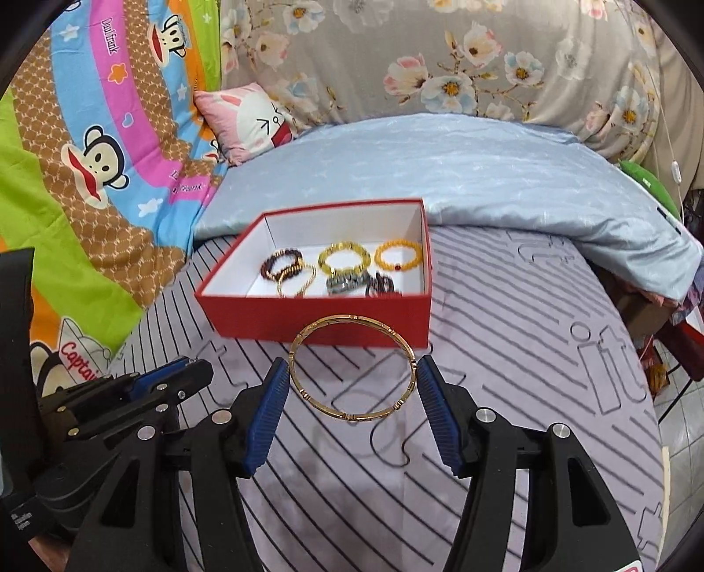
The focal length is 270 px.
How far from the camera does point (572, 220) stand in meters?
0.315

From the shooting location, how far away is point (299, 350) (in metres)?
0.259

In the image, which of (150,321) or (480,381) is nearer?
(480,381)

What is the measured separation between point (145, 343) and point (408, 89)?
1.146m

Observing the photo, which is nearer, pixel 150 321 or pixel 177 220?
pixel 150 321

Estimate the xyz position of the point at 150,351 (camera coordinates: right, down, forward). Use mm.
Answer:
(-270, 74, 283)

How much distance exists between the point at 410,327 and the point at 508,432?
0.156 m

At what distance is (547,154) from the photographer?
583mm

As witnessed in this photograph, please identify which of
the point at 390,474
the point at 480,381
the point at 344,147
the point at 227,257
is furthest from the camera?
the point at 344,147

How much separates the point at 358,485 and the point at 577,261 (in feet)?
1.270

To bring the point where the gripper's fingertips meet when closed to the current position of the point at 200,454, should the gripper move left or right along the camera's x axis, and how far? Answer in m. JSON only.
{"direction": "left", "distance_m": 0.043}

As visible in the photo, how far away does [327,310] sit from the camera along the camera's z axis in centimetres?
22.1

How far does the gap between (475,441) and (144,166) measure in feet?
2.586

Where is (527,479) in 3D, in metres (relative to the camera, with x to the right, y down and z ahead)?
(0.125, 0.132, 0.132)

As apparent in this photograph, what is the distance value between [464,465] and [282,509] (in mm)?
164

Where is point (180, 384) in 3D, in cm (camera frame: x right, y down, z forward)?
(-10.1, 5.2, 13.0)

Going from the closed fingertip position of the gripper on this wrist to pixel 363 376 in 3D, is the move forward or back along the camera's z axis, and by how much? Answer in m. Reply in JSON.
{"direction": "forward", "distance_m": 0.099}

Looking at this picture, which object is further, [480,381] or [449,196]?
[449,196]

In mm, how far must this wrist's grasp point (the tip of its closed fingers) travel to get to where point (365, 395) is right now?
98

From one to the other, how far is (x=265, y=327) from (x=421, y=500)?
206mm

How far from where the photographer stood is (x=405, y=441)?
18.1cm

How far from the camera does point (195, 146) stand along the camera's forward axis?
0.672 m

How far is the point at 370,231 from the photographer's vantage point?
0.368 meters

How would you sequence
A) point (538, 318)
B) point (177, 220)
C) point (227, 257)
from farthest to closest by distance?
1. point (177, 220)
2. point (227, 257)
3. point (538, 318)

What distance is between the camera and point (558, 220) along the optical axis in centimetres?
32.3

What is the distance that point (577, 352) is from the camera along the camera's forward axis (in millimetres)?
192

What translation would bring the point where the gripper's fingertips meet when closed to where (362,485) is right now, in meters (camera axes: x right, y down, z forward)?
(0.005, 0.098, 0.032)
